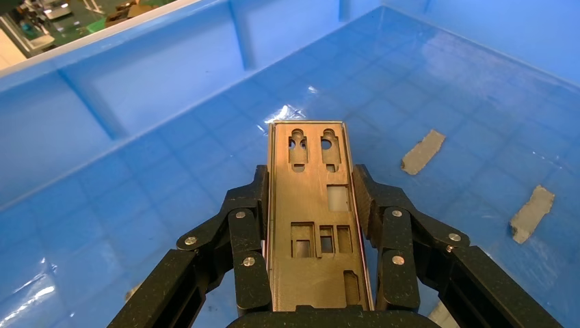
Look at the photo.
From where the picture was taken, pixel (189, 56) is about 22.3 cm away.
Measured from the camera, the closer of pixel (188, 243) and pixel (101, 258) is pixel (188, 243).
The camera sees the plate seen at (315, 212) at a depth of 15.2 cm.
